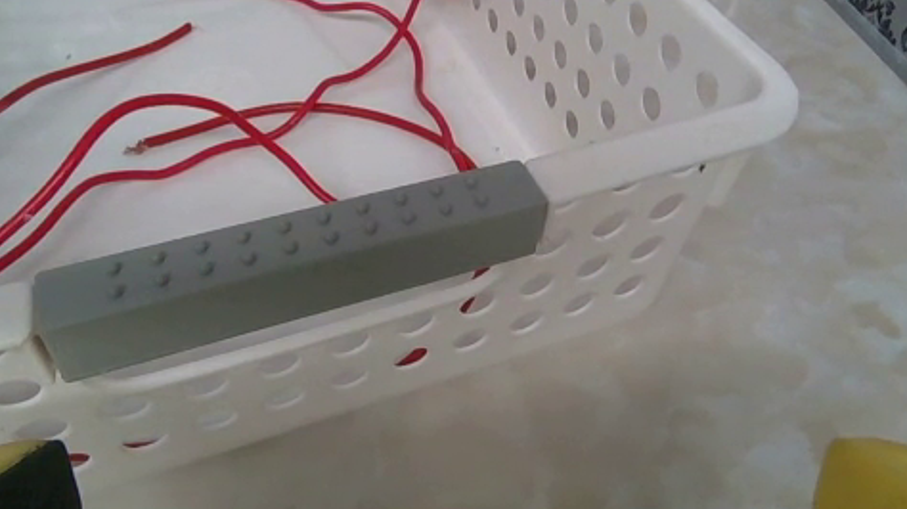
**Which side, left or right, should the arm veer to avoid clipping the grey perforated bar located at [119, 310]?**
Right.

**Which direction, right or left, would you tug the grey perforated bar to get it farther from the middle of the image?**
Left.

